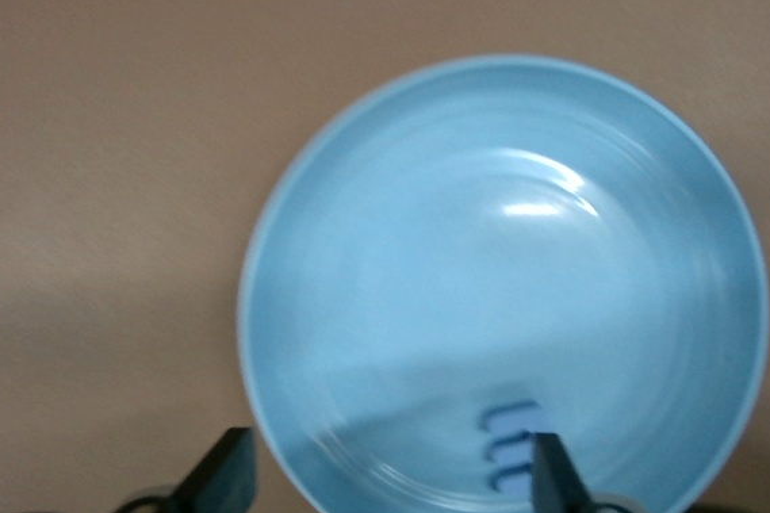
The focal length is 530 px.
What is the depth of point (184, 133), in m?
0.206
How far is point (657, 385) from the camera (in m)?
0.218
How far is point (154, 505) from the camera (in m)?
0.118
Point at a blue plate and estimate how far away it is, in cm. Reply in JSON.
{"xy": [508, 236], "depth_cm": 21.2}
